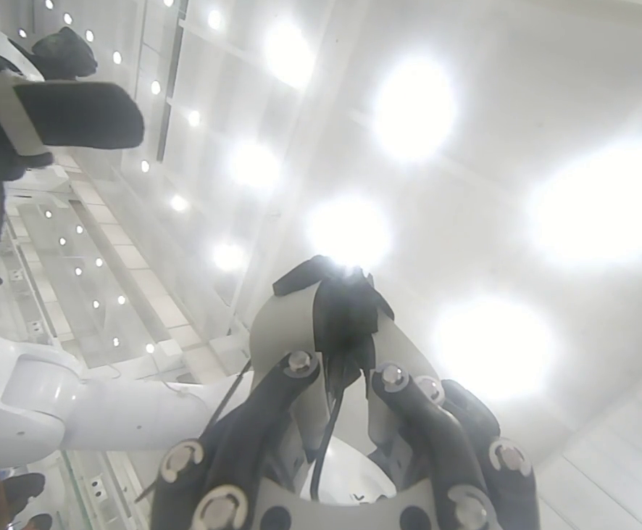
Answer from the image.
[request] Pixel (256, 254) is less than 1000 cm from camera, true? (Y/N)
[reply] Y.
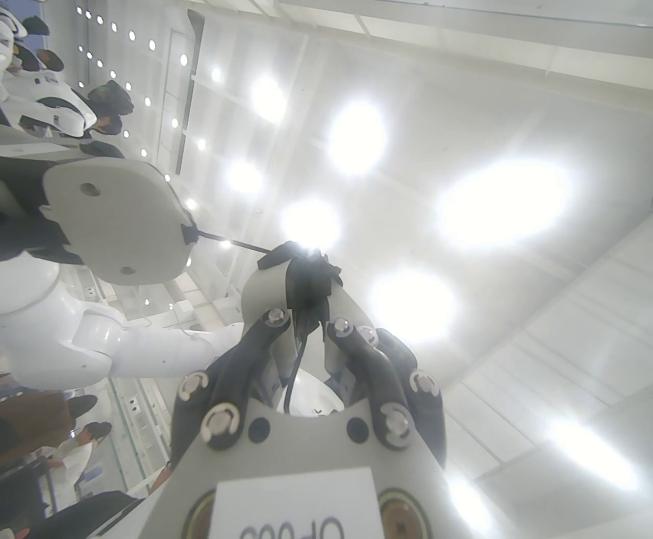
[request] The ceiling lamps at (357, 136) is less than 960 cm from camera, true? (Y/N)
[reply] Y.
